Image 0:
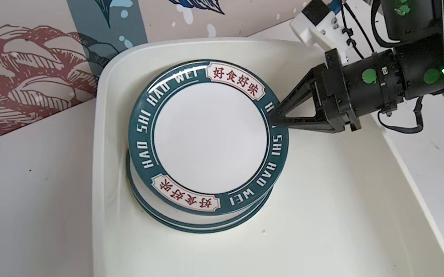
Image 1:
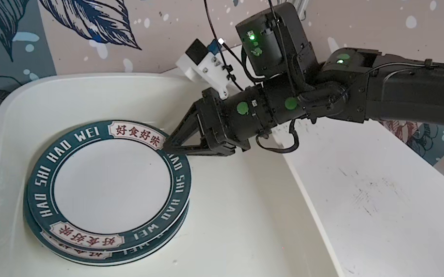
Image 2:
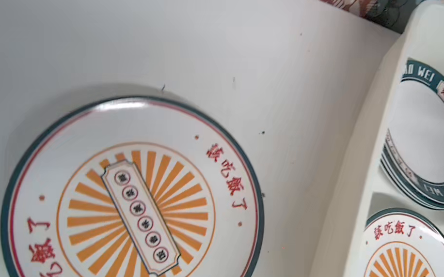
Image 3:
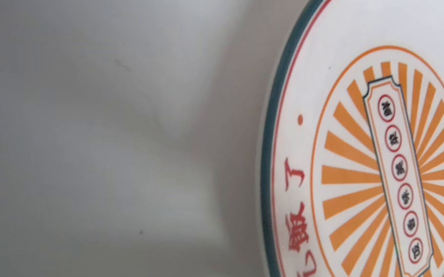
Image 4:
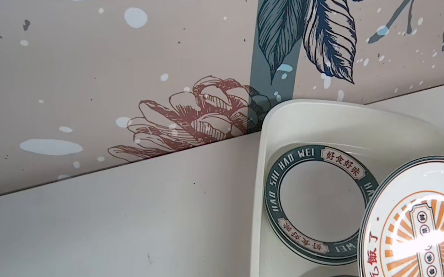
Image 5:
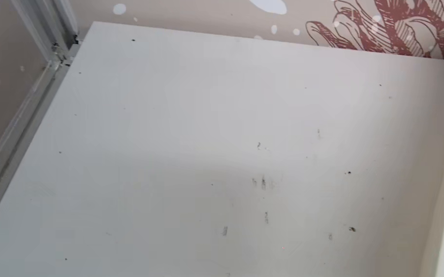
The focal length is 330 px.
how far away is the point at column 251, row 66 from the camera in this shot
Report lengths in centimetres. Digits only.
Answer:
43.1
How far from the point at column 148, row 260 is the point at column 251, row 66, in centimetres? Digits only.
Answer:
25.4
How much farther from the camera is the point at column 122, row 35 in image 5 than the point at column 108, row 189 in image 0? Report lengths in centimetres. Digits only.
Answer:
12.7
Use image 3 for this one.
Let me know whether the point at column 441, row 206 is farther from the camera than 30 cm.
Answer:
no
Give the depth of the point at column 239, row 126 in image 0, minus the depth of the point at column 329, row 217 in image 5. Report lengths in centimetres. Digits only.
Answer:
11.6
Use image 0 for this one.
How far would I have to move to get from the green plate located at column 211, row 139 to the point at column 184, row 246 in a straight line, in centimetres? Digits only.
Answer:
12.1
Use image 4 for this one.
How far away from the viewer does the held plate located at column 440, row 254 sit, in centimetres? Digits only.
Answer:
28.6
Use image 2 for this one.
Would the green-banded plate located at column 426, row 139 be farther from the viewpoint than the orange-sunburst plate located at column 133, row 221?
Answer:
yes
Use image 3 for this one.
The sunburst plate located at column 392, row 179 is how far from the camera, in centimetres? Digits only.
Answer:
13.2
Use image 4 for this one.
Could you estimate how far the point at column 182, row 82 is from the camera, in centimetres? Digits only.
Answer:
48.5
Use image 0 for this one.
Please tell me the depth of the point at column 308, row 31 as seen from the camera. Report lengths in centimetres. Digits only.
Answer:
38.7
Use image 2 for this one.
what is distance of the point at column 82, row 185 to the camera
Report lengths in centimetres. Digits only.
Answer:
26.5
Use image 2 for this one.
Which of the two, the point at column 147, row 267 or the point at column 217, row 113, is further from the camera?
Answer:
point at column 217, row 113
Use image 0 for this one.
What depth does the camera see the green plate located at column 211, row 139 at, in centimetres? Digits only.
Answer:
40.8
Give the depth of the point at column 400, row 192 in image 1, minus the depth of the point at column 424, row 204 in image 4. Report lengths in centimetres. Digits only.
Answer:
29.6
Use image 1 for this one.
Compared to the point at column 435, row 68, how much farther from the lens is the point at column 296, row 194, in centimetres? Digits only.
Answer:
11.9
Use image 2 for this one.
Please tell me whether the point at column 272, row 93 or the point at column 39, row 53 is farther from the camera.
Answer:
point at column 272, row 93
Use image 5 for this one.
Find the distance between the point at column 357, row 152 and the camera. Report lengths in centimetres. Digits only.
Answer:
34.3
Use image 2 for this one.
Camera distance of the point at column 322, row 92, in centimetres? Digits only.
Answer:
38.0
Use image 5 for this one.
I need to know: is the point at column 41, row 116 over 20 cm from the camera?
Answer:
yes
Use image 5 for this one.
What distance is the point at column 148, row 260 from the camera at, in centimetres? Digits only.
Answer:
28.9
